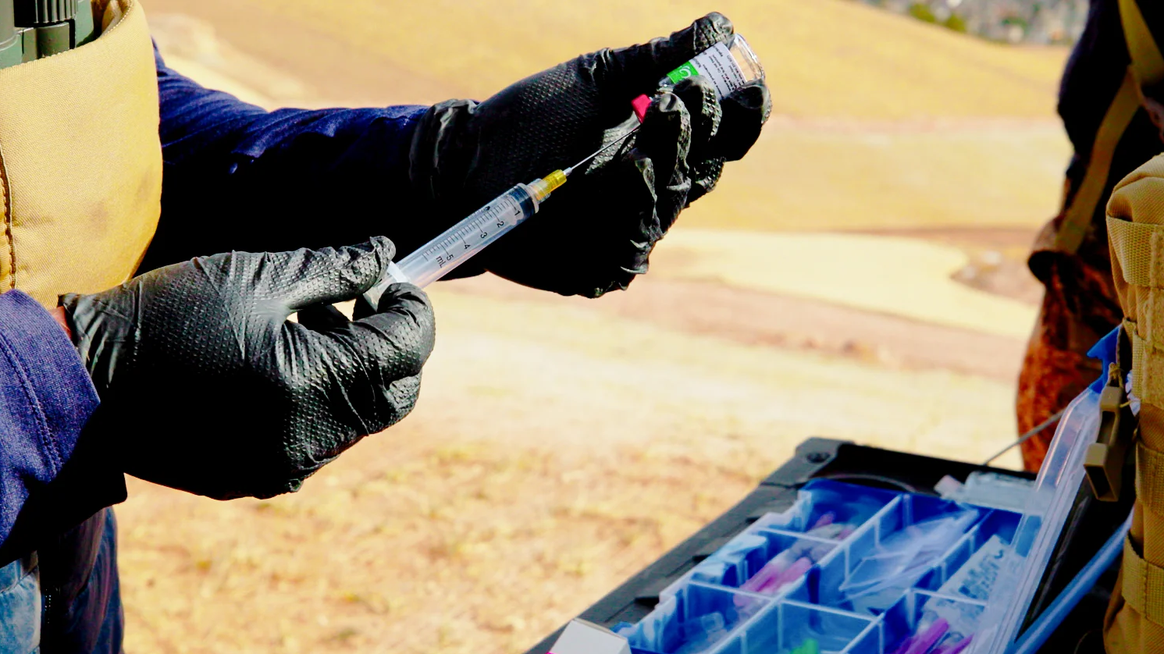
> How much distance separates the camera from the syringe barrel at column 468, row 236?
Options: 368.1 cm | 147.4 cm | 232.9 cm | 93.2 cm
93.2 cm
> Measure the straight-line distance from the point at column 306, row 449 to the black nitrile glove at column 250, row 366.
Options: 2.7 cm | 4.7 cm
4.7 cm
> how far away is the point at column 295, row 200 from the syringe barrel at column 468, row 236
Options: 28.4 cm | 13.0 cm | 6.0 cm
13.0 cm
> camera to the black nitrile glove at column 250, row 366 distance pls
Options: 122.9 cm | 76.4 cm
76.4 cm
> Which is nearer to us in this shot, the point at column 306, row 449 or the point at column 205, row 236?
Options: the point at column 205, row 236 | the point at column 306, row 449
the point at column 306, row 449
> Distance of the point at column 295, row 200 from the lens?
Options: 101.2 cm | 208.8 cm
101.2 cm
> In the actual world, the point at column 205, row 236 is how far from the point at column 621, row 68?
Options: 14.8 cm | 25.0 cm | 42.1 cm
25.0 cm
